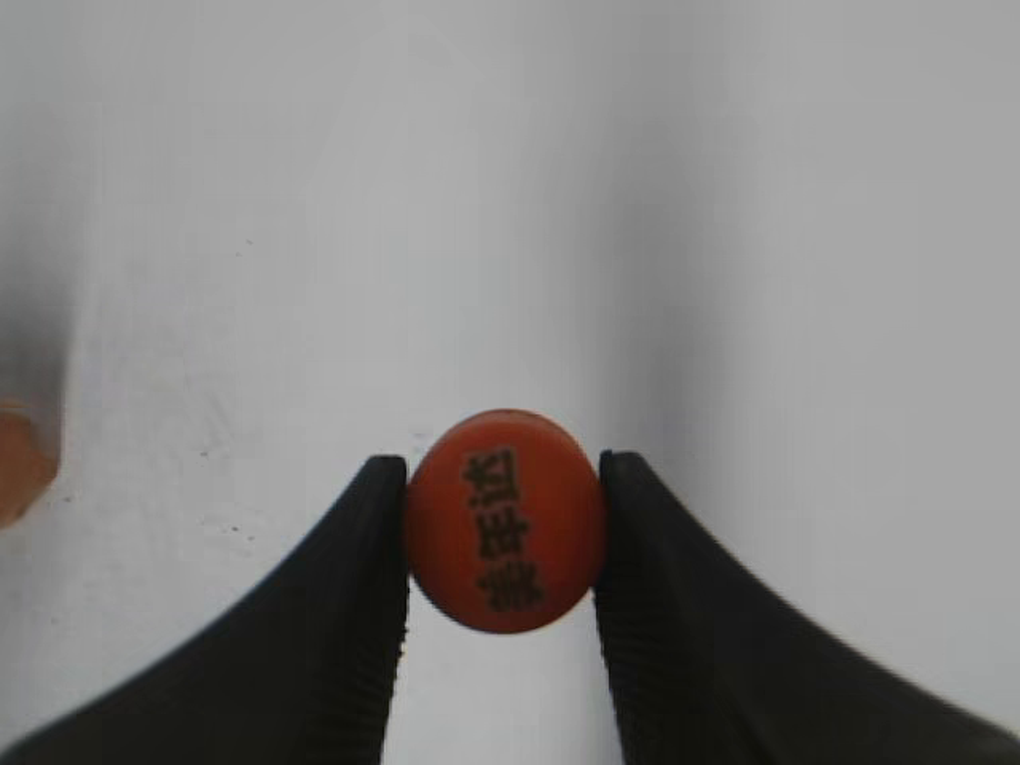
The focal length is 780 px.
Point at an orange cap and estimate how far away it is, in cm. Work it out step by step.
Position in the image: (504, 517)
Edge pixels: (505, 410), (505, 631)
Span in the image = 631 − 410 = 221 px
True span ≈ 2.9 cm
Depth = focal length × true span ÷ span in the image = 780 × 2.9 ÷ 221 = 10.2 cm
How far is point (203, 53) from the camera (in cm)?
43.0
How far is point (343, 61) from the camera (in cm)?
42.7
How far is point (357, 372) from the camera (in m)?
0.411
